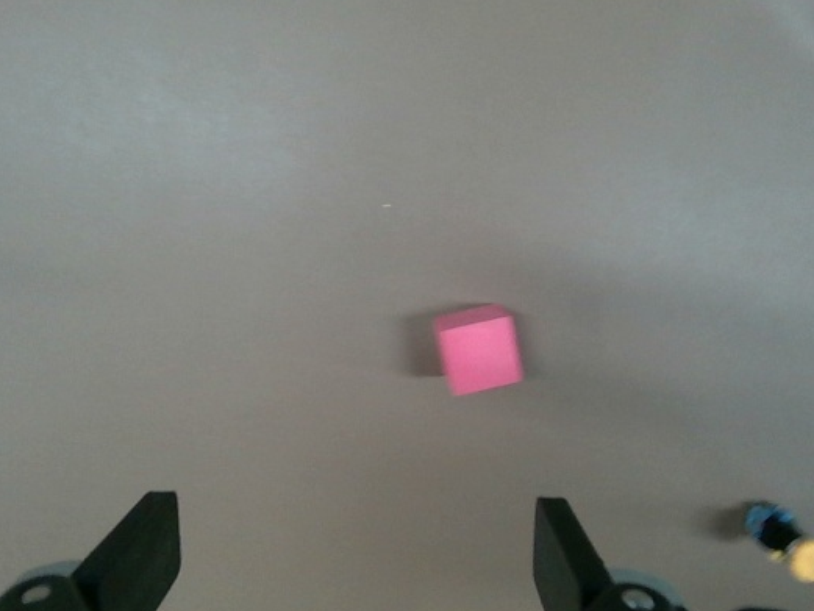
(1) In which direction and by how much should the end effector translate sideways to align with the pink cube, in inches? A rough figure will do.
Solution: 3 inches right
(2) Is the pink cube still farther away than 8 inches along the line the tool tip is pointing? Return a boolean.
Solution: True
